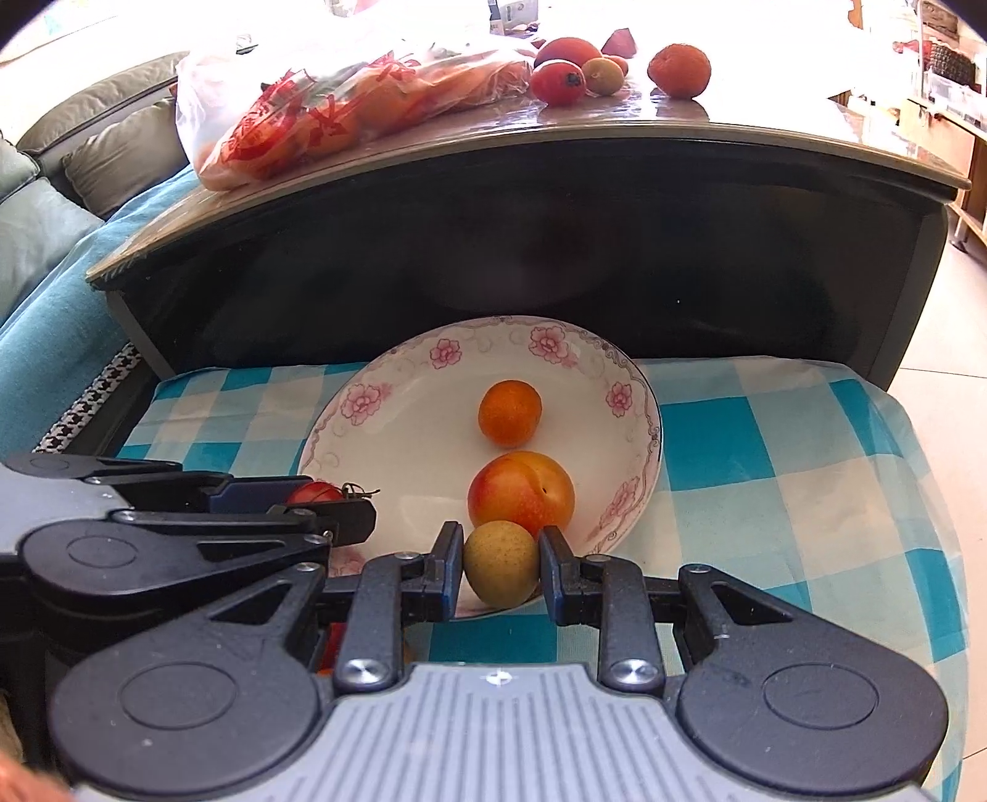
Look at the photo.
Q1. To get to the yellowish fruit at (x=501, y=570), which way along the depth axis does the blue checked cloth at (x=770, y=445) move, closer to the camera or farther from it?
A1. Closer.

Q2. Image question: is the blue checked cloth at (x=770, y=445) up or down from the yellowish fruit at (x=501, y=570)?
A2. Up.

Q3. Is the small orange at (x=510, y=411) slimmer than 70 millimeters? Write 1 for yes and 0 for no.
A3. 1

